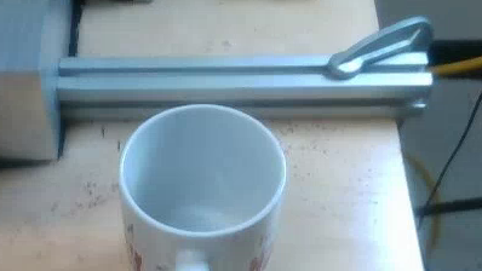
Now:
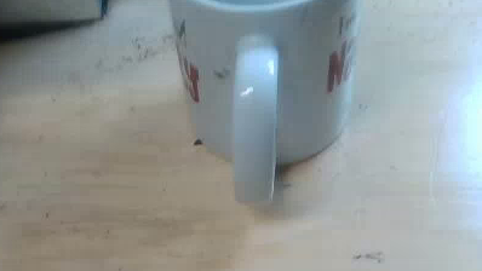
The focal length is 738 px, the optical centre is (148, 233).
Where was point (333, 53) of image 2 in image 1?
[254, 258]
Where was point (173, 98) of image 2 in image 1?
[117, 251]
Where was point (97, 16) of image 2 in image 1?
[54, 157]
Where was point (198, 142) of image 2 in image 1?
out of view
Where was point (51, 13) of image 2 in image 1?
[12, 155]
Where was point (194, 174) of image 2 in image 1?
out of view
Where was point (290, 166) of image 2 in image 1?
out of view
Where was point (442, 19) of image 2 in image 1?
[350, 196]
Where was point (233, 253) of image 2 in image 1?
out of view
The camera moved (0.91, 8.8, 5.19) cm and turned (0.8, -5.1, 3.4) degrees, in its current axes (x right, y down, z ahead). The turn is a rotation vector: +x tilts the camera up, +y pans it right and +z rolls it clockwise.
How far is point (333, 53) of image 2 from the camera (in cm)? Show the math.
Match in image 1: (254, 258)
Lens distortion: small
Corrected for the turn = (254, 258) rotated by (-0.8, 5.1, -3.4) degrees = (324, 260)
Parallax in y = 260 - 53 = 207 px
Pixels from centre = 260 - 233 = 27 px
Depth = (focal length · move down - pixels from centre · move ahead) / parallax = (738 · 8.8 - 27 · 5.19) / 207 = (6494.4 - 140.13) / 207 = 6354.27 / 207 = 30.7 cm
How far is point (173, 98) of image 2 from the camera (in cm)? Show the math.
Match in image 1: (117, 251)
Lens distortion: small
Corrected for the turn = (117, 251) rotated by (-0.8, 5.1, -3.4) degrees = (184, 261)
Parallax in y = 261 - 98 = 163 px
Pixels from centre = 261 - 233 = 28 px
Depth = (focal length · move down - pixels from centre · move ahead) / parallax = (738 · 8.8 - 28 · 5.19) / 163 = (6494.4 - 145.32) / 163 = 6349.08 / 163 = 39.0 cm
